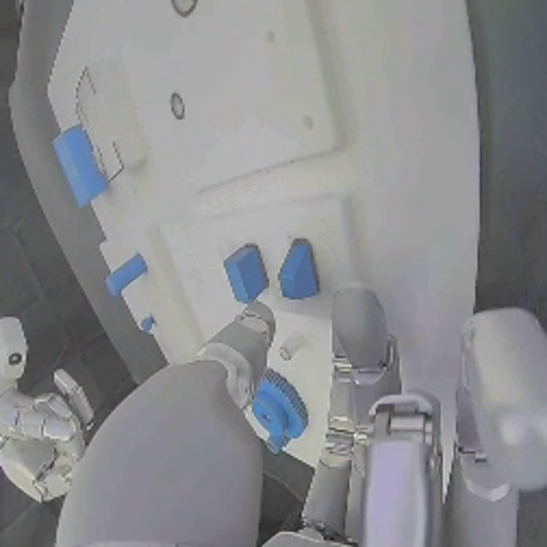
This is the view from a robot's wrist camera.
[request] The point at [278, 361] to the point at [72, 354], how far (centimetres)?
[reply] 120.3
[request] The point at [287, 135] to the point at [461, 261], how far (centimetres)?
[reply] 8.1
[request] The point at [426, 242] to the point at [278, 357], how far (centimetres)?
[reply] 12.2
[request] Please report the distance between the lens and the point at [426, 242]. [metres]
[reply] 0.109
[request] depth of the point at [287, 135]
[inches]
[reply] 4.9
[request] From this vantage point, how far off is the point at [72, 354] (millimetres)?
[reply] 1049
